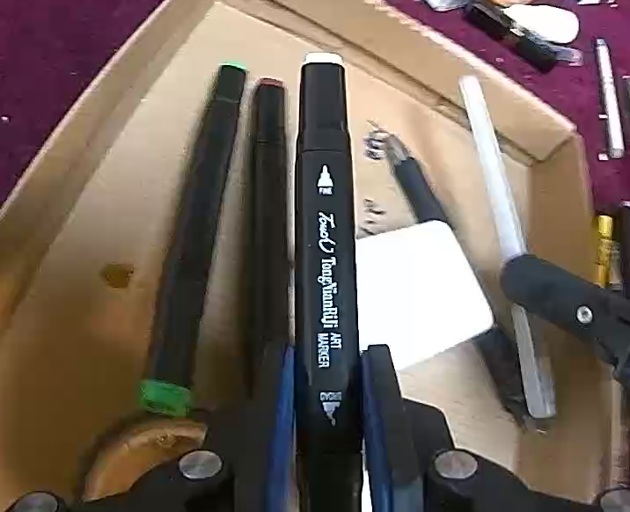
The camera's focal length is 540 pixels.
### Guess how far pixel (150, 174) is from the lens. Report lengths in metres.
Roughly 0.194 m.

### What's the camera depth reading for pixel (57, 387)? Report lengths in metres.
It's roughly 0.150 m from the lens.

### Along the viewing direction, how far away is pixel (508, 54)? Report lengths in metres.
0.335 m.

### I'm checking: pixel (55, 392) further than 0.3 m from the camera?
No.

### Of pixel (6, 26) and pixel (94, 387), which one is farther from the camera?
pixel (6, 26)

